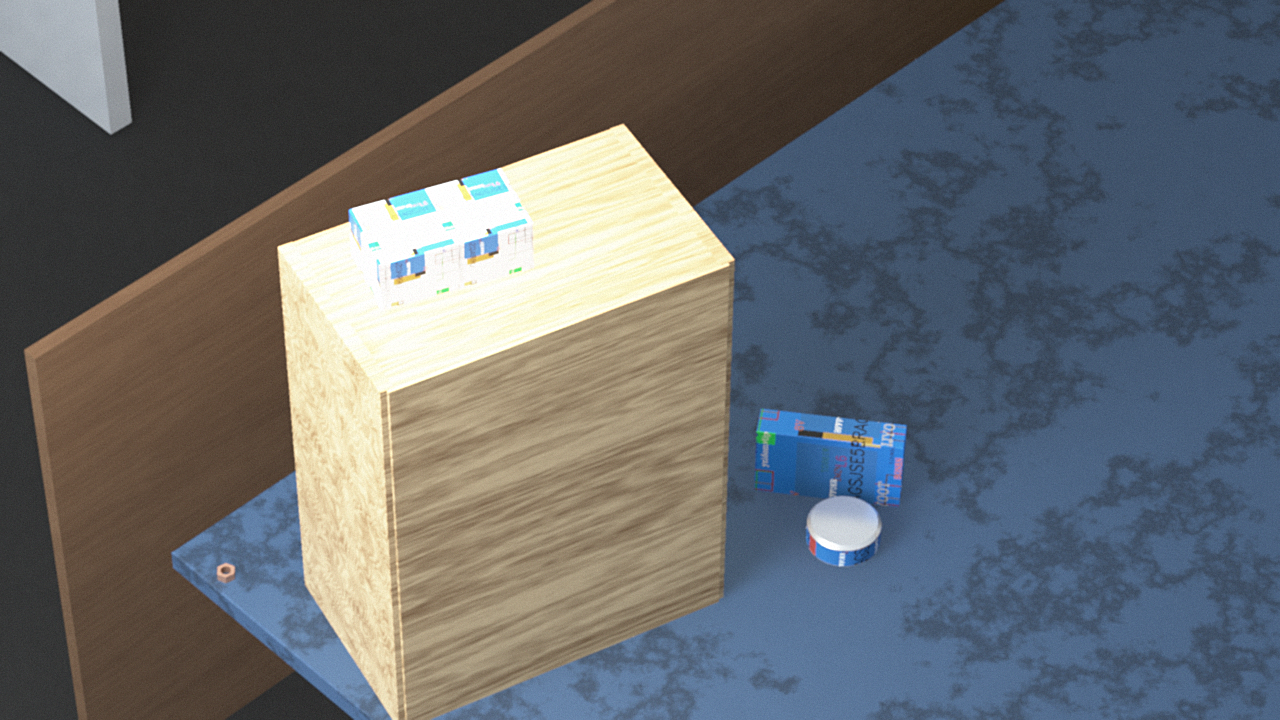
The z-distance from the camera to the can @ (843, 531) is 4.4 m.
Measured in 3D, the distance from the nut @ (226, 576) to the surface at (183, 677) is 0.6 m.
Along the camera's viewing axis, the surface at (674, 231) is 4.1 m out.
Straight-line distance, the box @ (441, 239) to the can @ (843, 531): 0.7 m.
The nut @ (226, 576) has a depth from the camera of 4.4 m.
